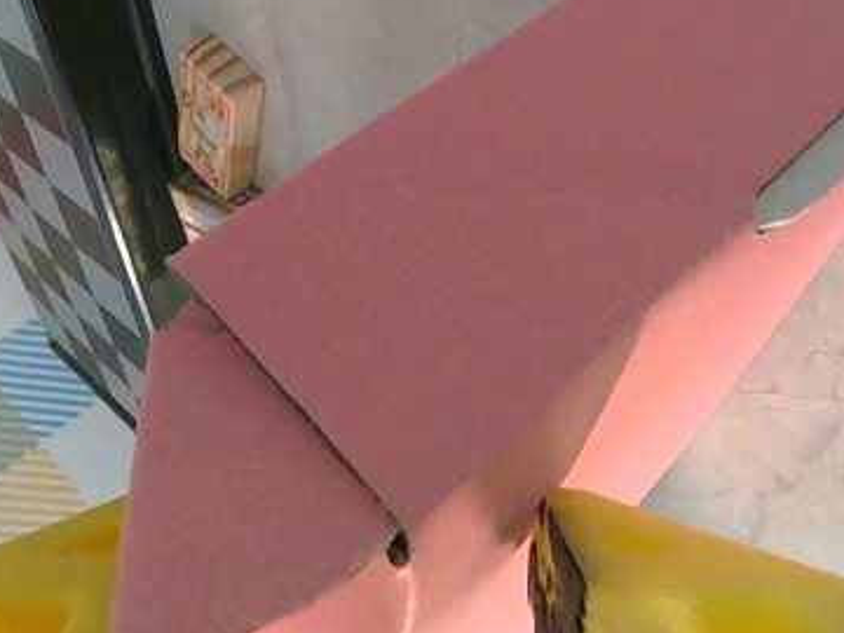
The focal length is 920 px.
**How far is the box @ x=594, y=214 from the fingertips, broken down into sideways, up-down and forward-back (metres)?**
Move 0.021 metres right, 0.034 metres up and 0.006 metres forward.

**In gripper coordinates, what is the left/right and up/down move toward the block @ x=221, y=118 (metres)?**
To center the block @ x=221, y=118 on the tool axis, the gripper moves 0.045 metres left and 0.044 metres down.

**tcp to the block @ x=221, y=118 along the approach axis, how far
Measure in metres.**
Approximately 0.224 metres.

